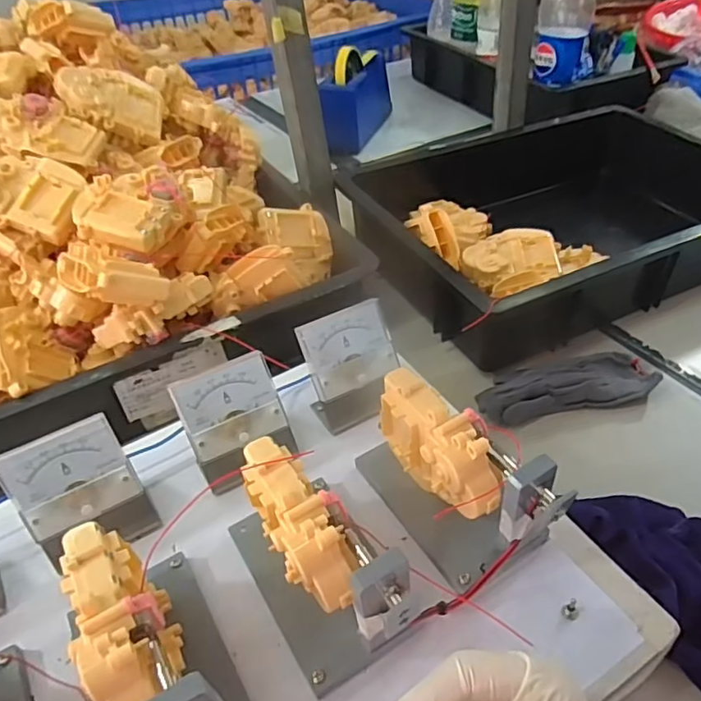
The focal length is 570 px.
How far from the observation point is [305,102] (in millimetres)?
605

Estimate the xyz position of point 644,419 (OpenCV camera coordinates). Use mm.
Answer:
(270, 64, 502)

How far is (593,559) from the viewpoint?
331 millimetres

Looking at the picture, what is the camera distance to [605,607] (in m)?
0.308

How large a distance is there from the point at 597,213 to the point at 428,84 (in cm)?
53.7

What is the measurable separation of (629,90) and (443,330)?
0.685 meters

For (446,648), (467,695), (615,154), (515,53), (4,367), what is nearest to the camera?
(467,695)

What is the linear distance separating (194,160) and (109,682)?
1.827 feet

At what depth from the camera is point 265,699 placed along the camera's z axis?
0.959 feet

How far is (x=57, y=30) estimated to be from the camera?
0.674m

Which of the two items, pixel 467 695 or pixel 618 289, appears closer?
pixel 467 695

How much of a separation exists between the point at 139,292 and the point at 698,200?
68.7 centimetres

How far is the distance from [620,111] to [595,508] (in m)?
0.610

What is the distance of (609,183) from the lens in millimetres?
817

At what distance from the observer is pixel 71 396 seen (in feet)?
1.555

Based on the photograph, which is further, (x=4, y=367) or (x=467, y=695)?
(x=4, y=367)

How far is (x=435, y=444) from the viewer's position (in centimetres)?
31.6

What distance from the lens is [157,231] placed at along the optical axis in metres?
0.498

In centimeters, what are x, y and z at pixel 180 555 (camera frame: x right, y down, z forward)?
(-10.5, 12.9, 35.7)

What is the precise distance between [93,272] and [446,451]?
0.962ft

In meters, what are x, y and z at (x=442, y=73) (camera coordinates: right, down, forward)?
(0.174, -0.512, 1.099)

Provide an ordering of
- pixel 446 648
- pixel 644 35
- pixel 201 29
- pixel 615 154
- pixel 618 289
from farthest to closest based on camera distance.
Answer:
1. pixel 201 29
2. pixel 644 35
3. pixel 615 154
4. pixel 618 289
5. pixel 446 648
